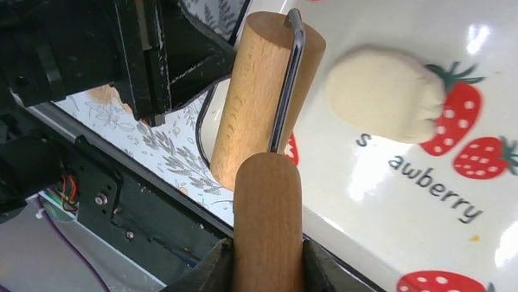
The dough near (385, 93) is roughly 59 millimetres across.
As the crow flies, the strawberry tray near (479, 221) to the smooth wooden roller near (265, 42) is 223 millimetres.
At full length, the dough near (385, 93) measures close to 85 millimetres.
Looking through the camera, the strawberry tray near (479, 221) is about 287 millimetres away.
